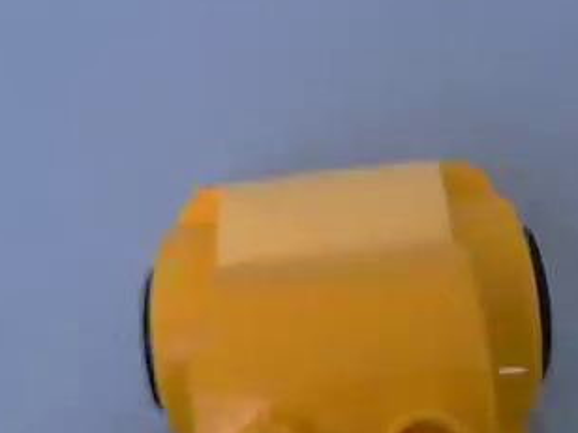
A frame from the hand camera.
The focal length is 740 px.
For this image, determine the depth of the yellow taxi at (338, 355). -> That's 3.4 in.
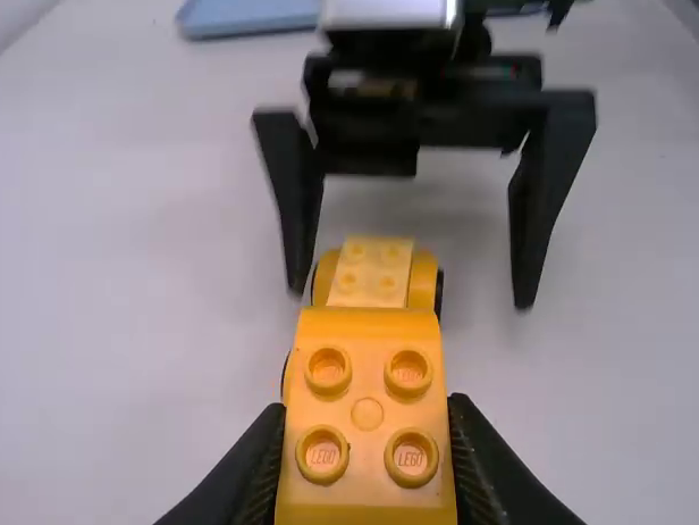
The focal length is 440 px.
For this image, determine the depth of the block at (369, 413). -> That's 3.4 in.
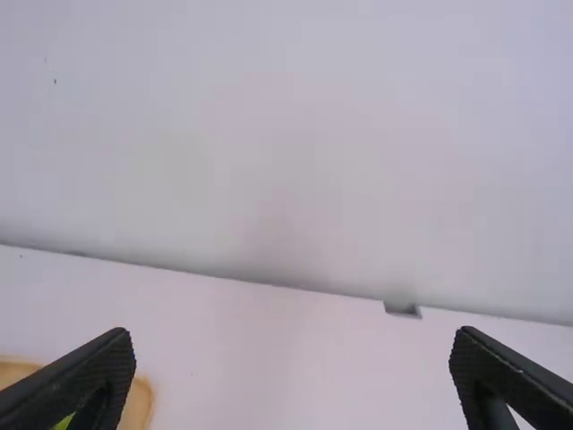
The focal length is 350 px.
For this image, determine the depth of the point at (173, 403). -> That's 16.2 in.
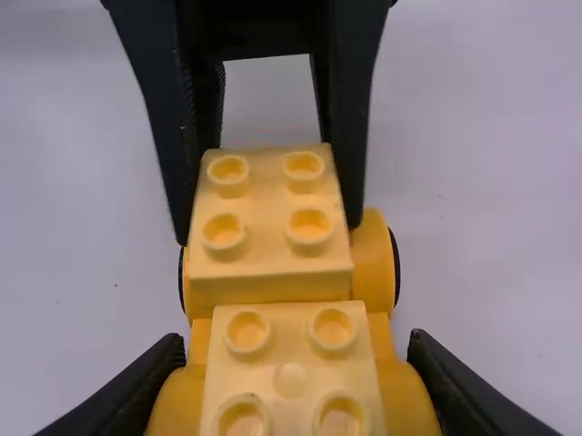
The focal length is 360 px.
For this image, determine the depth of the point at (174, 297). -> That's 4.8 in.
